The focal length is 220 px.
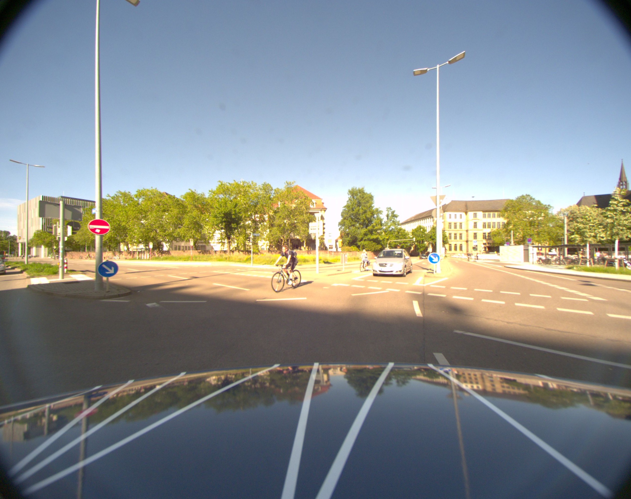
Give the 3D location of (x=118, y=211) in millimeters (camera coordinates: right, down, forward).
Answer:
(-47832, -9684, 53428)

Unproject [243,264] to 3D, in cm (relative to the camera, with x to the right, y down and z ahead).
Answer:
(-875, 147, 2646)

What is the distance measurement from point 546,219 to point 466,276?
268 ft

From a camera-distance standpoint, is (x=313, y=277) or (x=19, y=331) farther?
(x=313, y=277)

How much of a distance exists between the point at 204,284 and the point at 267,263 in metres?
14.7

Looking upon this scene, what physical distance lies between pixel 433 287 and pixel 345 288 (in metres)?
3.58

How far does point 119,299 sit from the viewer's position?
7.63m

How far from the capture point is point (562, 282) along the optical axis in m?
10.8

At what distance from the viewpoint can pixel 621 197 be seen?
1575 cm

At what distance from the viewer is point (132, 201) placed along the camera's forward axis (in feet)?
185

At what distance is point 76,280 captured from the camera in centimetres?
1304

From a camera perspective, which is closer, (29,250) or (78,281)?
(78,281)

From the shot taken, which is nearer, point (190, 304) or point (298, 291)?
point (190, 304)

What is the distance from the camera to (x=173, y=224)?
169 ft

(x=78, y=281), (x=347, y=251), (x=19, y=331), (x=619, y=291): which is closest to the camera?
(x=19, y=331)

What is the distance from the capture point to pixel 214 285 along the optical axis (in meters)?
10.5

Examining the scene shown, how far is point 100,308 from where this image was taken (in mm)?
6690

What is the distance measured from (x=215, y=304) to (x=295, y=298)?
97.6 inches

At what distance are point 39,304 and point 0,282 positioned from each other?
37.2ft

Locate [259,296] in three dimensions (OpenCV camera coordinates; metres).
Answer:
(-2.05, 1.56, 7.88)

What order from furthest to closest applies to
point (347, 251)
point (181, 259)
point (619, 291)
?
point (347, 251) → point (181, 259) → point (619, 291)

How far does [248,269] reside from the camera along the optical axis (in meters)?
20.0

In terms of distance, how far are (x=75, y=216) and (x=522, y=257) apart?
53200mm
